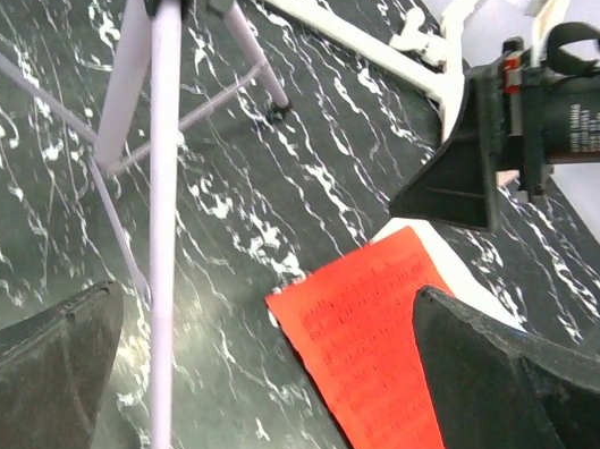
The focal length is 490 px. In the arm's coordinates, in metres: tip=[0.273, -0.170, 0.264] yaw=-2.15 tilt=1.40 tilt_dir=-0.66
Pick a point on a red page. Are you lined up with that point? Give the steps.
Red page: pixel (344, 311)
Spot straight below the gripper: (120, 413)
Error right in the picture ≈ 0.191 m
Error up in the picture ≈ 0.104 m
Picture right, in the arm's axes = (cos(yaw), sin(yaw)) = (cos(-2.15), sin(-2.15)) = (-0.547, -0.837)
Picture up, in the arm's axes = (-sin(yaw), cos(yaw)) = (0.837, -0.547)
Move = error right * picture right + error up * picture up = 0.191 * (-0.547, -0.837) + 0.104 * (0.837, -0.547) = (-0.017, -0.217) m
New position = tip + move = (0.273, -0.170) + (-0.017, -0.217) = (0.256, -0.387) m
Distance to move = sqrt((-0.017)^2 + (-0.217)^2) = 0.218 m
Lined up (within 0.02 m)? 0.218 >= 0.02, so no
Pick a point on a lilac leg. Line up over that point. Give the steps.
Lilac leg: pixel (167, 24)
Spot straight below the gripper: (120, 413)
Error right in the picture ≈ -0.038 m, ignoring height (the point only appears right of the landing spot because of the viewpoint)
Error up in the picture ≈ 0.132 m
Picture right, in the arm's axes = (cos(yaw), sin(yaw)) = (cos(-2.15), sin(-2.15)) = (-0.547, -0.837)
Picture up, in the arm's axes = (-sin(yaw), cos(yaw)) = (0.837, -0.547)
Move = error right * picture right + error up * picture up = -0.038 * (-0.547, -0.837) + 0.132 * (0.837, -0.547) = (0.131, -0.040) m
New position = tip + move = (0.273, -0.170) + (0.131, -0.040) = (0.404, -0.210) m
Distance to move = sqrt(0.131^2 + (-0.040)^2) = 0.137 m
Lined up already (within 0.02 m)? 0.137 >= 0.02, so no
